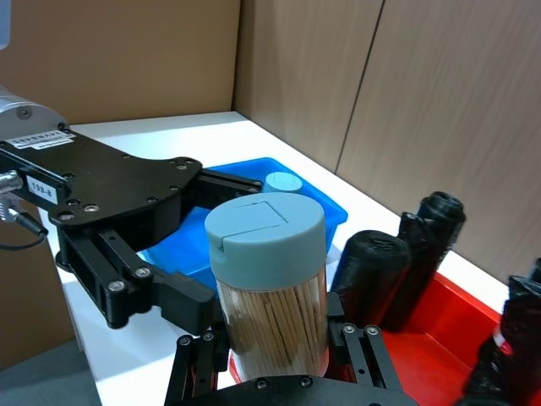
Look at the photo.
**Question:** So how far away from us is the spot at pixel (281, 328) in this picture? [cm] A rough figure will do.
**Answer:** around 12 cm

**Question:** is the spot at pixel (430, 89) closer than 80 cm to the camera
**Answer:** yes

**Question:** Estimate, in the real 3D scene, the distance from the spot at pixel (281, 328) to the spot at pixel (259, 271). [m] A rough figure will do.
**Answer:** around 0.03 m

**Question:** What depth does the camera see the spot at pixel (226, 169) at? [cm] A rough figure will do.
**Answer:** around 48 cm

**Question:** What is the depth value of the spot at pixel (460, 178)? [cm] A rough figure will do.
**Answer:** around 49 cm

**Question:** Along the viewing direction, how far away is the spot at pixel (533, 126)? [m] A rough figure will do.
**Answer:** around 0.40 m

